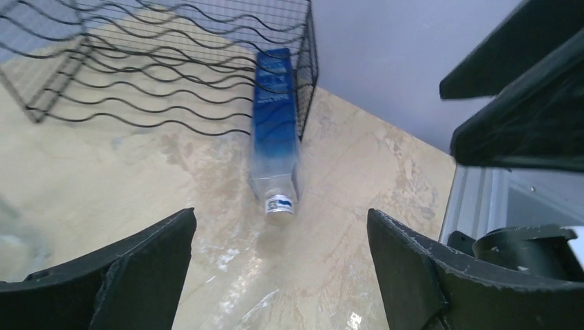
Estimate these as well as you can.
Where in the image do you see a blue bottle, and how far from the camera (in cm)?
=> [275, 137], 37.0 cm
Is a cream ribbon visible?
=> nope
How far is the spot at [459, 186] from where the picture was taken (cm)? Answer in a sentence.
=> Looking through the camera, the spot at [459, 186] is about 48.8 cm away.
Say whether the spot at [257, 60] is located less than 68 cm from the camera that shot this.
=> yep
